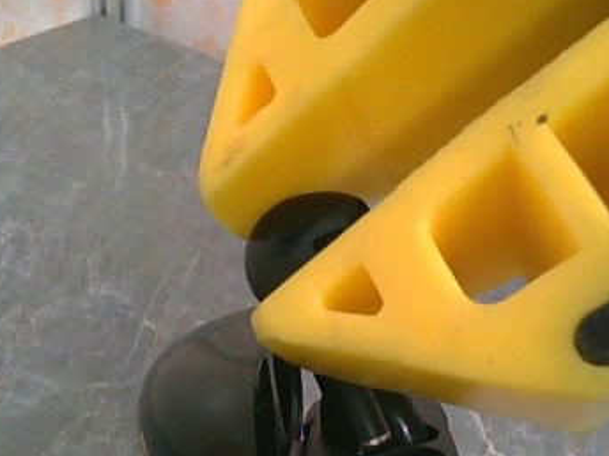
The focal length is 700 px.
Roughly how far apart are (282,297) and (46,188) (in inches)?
19.75

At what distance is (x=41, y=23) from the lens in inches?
30.88

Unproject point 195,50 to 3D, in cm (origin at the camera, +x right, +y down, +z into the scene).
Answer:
(-12.3, -20.5, 83.9)

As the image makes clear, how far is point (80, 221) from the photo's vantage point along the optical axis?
506 mm

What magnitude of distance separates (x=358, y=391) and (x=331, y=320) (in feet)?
0.067

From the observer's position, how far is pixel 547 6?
74 millimetres

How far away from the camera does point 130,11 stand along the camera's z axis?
2.788 feet

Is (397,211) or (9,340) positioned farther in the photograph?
(9,340)

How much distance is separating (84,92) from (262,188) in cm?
62.1

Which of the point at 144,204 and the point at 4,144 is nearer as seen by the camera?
the point at 144,204

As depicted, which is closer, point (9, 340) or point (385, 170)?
point (385, 170)

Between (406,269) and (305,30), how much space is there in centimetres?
2.8

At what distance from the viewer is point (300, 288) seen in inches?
2.67

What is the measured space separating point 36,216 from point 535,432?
0.364m

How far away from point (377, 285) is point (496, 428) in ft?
1.215

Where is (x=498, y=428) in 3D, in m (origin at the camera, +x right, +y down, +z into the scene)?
(0.115, 0.119, 0.398)

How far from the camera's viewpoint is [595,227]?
0.051 m

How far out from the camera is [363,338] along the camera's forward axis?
6.2 cm

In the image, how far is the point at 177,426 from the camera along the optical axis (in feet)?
0.235

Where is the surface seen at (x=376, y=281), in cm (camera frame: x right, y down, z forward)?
(0.7, 0.5, 6.2)

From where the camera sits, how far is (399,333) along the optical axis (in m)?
0.060

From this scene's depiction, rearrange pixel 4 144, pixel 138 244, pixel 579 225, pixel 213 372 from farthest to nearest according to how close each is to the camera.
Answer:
pixel 4 144
pixel 138 244
pixel 213 372
pixel 579 225

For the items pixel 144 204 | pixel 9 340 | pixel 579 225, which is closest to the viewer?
pixel 579 225
